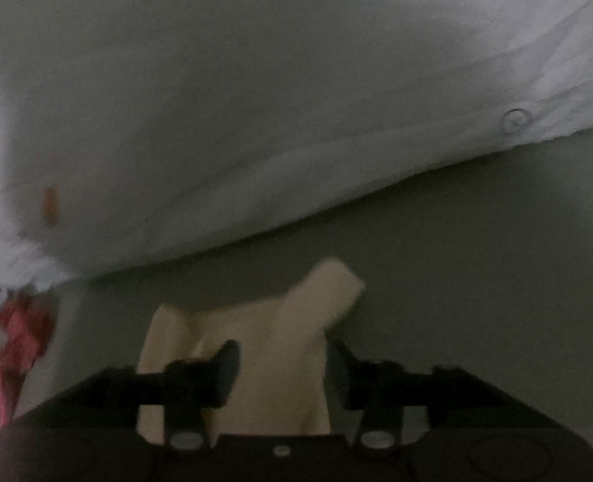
### Which is the far one, pixel column 254, row 468 or pixel column 334, row 250?
pixel column 334, row 250

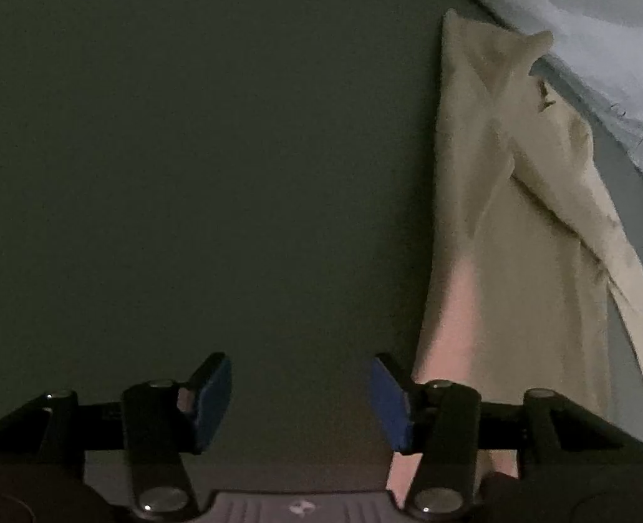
### Which is the far one, pixel column 367, row 4 or pixel column 141, row 24?
pixel column 367, row 4

